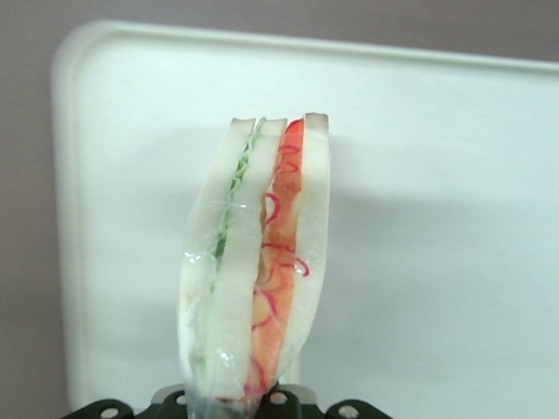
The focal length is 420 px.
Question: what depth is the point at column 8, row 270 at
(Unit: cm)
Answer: Roughly 26.3 centimeters.

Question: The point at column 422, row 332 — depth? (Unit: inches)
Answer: Roughly 11.2 inches.

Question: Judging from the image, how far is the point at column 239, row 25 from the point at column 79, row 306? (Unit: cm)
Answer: Roughly 19.9 centimeters.

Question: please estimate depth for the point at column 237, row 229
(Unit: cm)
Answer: Roughly 12.2 centimeters.

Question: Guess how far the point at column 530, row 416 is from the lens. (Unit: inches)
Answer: Roughly 11.9 inches.

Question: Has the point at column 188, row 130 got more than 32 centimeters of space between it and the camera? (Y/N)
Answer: N.

